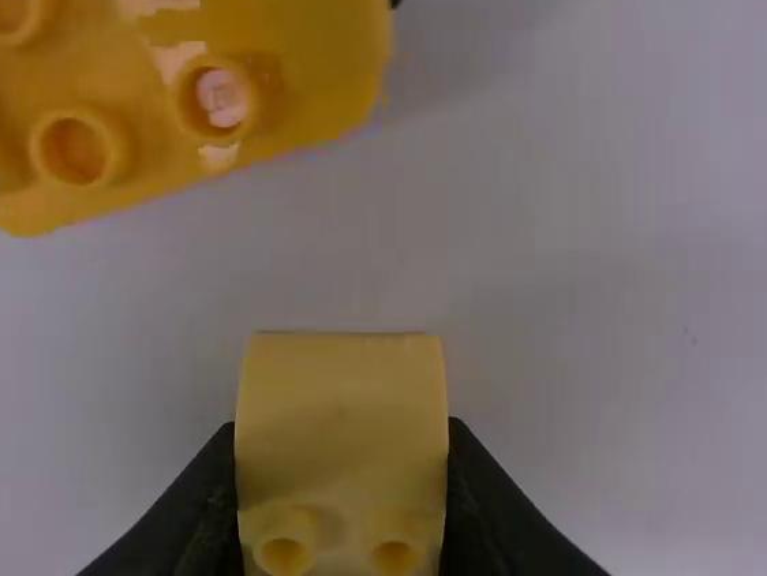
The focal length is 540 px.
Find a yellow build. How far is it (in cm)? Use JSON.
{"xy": [100, 64], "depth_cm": 5.5}
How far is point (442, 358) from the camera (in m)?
0.09
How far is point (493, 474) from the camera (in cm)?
7.1
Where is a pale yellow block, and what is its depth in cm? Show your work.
Location: (343, 412)
Edge pixels: (236, 455), (446, 455)
Size in pixels = 446 - 236 = 210 px
True size ≈ 3.1 cm
Depth = focal length × true size / size in pixels = 540 × 3.1 / 210 = 8.0 cm
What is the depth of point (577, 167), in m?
0.08
